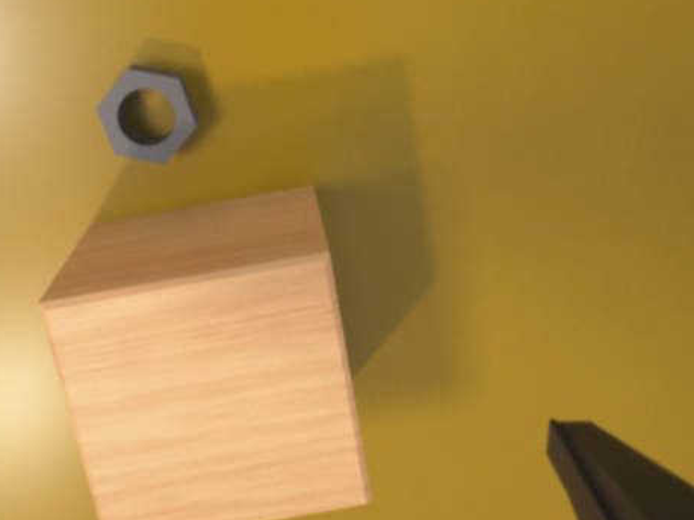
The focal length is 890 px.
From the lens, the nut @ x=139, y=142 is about 0.196 meters away.
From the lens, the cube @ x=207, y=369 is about 0.165 meters away.
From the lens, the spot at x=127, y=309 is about 0.160 meters away.
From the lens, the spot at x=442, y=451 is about 0.237 meters away.
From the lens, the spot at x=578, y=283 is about 0.225 meters away.
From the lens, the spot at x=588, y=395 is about 0.236 meters away.
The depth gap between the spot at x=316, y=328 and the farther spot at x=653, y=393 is 0.073 meters.
